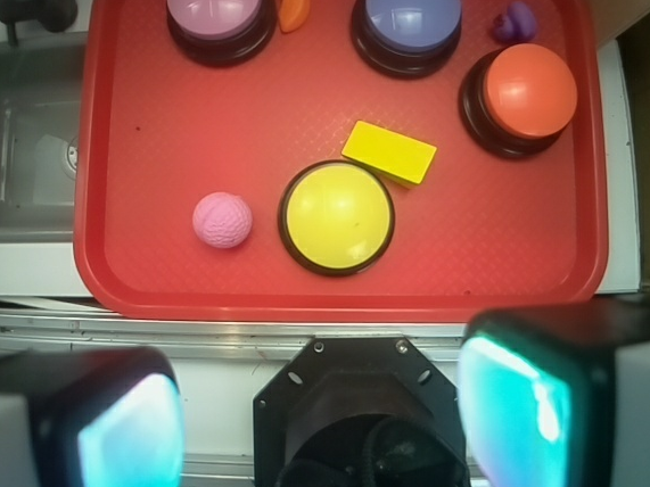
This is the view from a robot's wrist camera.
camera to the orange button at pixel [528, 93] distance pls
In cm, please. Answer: Approx. 26.4 centimetres
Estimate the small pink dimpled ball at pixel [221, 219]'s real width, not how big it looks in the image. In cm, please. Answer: Approx. 4.0 centimetres
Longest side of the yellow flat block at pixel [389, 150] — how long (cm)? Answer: Approx. 6.5 centimetres
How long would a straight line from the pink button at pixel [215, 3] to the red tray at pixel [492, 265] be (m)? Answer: Approx. 0.291 metres
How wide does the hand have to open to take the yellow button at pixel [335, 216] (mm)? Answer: Approx. 72 millimetres
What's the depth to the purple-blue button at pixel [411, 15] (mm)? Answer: Approx. 268 millimetres
